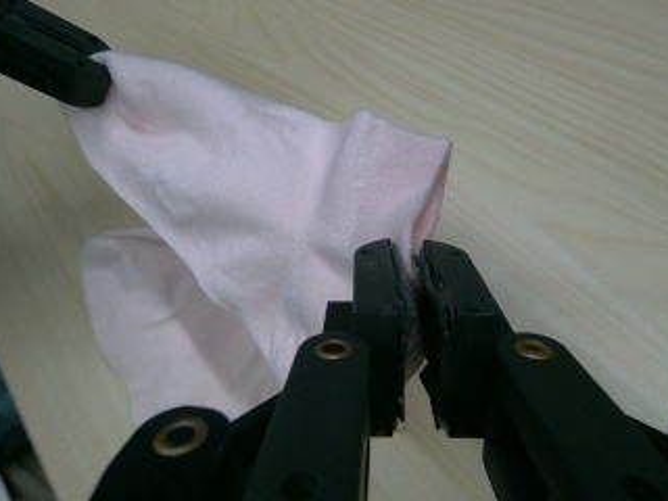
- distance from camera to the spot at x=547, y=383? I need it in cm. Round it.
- 6 cm
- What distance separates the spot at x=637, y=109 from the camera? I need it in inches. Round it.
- 9 in
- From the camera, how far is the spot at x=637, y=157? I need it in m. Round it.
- 0.21 m
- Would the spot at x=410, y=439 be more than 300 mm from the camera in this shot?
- no
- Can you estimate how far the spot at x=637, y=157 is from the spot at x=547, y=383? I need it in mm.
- 204 mm
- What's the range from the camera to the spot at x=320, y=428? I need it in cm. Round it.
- 5 cm
